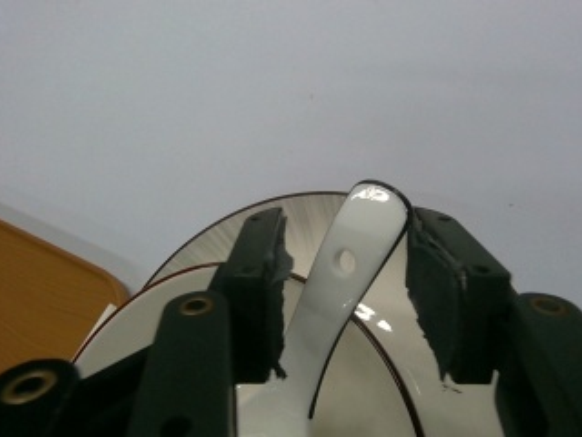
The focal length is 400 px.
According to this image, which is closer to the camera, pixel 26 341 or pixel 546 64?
pixel 546 64

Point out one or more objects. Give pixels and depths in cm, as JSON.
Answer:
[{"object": "white ceramic spoon", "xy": [357, 246], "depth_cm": 9.5}]

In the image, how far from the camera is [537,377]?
0.183ft

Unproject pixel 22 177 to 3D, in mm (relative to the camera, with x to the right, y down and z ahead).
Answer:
(-202, -31, 309)

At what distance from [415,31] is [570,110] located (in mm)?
97

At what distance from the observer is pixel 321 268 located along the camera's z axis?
0.099 meters

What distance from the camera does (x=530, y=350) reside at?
59mm

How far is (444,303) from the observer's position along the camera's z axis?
76mm

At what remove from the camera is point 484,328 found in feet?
0.232

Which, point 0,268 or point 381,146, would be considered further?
point 0,268

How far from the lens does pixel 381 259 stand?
9.2 cm

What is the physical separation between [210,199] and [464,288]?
0.600ft

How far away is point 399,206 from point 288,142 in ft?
0.488

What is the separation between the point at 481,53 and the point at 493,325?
0.606 ft

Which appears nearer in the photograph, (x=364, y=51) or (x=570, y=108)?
(x=570, y=108)

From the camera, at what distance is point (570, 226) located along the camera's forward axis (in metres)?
0.156

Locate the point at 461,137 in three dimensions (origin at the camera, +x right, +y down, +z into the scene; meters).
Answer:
(0.084, -0.040, 0.191)

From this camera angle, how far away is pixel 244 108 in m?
0.253
